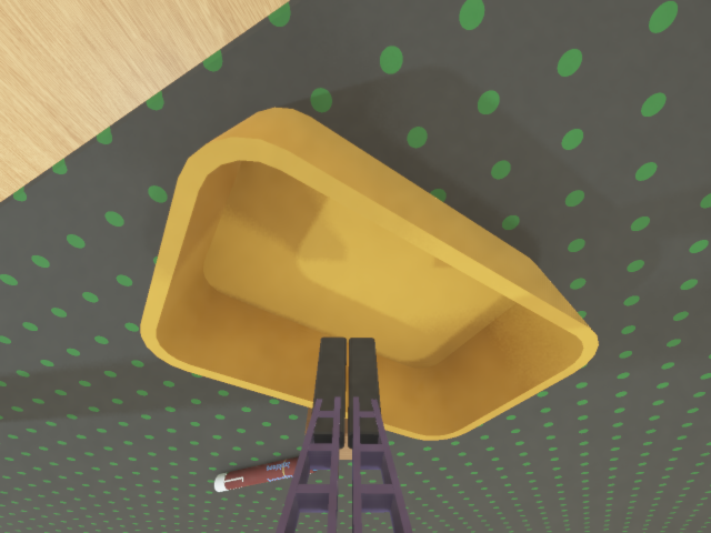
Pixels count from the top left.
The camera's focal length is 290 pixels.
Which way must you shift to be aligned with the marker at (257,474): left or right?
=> Left
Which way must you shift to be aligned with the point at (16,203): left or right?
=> Left
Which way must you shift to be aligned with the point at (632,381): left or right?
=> Right
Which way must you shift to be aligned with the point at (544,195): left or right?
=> Right
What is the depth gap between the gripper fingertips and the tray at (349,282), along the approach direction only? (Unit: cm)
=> About 4.4 cm
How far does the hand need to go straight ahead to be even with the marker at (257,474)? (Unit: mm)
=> About 49 mm
